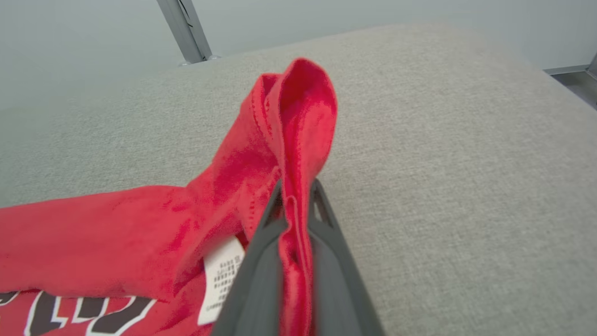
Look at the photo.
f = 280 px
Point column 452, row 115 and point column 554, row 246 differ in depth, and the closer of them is point column 554, row 246.
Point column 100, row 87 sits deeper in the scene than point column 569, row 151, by 17 cm.
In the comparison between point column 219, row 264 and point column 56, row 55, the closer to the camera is point column 219, row 264.
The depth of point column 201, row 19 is 57 cm.
